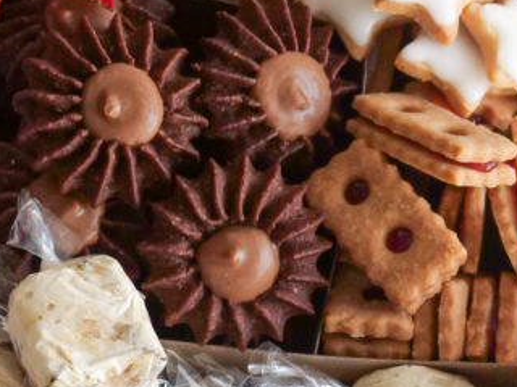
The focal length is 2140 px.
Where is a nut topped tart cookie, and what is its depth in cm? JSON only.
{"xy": [233, 253], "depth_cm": 56.0}
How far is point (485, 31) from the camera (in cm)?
57.4
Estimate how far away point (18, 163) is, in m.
0.581
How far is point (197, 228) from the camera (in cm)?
56.8
